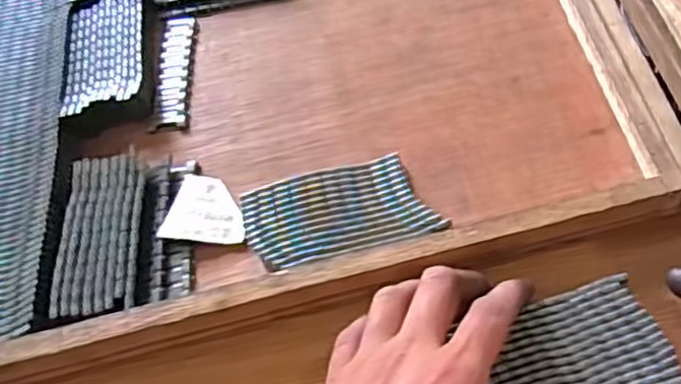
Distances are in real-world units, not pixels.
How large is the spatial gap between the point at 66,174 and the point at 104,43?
0.293 ft

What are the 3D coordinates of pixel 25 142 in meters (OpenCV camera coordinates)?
(-0.163, -0.029, 0.397)

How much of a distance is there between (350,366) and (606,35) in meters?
0.223

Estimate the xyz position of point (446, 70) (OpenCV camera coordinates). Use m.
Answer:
(0.063, -0.072, 0.389)

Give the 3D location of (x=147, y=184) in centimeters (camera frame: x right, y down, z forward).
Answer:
(-9.7, -0.6, 37.8)

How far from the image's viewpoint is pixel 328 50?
1.352 ft

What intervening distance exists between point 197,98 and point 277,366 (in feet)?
0.541

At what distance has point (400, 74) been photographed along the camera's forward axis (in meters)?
0.393

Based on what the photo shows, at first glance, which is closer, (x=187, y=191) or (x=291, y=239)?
(x=291, y=239)

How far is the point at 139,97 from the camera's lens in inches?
15.95

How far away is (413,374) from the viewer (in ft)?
0.841

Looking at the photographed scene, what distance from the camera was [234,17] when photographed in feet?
1.442

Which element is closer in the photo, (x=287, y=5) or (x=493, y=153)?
(x=493, y=153)

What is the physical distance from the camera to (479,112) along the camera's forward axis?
37.0 centimetres

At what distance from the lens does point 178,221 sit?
0.368 metres

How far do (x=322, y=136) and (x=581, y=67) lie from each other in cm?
15.4

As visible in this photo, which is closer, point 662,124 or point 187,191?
point 662,124

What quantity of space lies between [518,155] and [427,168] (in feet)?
0.162

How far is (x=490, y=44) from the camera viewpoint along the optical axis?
15.45 inches

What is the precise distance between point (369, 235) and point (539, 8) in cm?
18.3

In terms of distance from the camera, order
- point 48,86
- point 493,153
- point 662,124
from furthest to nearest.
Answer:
point 48,86 → point 493,153 → point 662,124

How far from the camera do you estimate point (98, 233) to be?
1.190 ft

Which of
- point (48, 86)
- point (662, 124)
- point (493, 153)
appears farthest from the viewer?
point (48, 86)
